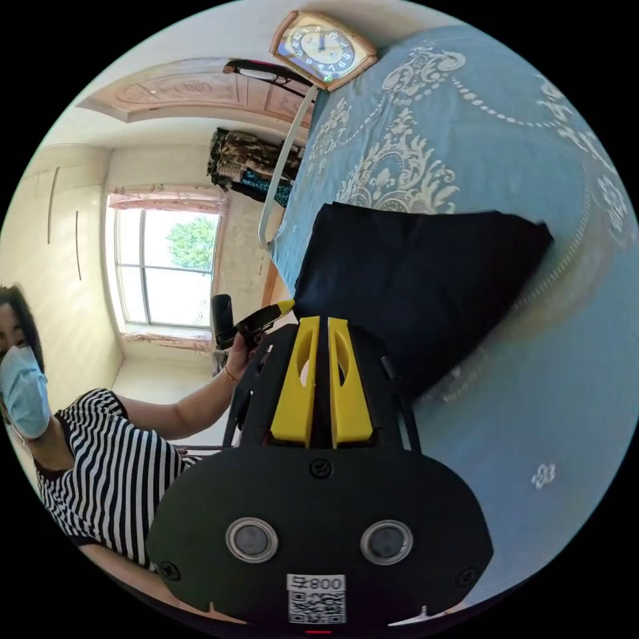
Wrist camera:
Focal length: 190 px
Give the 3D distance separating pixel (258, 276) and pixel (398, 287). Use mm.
2630 mm
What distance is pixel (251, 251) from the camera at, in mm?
2268 mm
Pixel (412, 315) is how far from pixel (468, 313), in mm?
48 mm
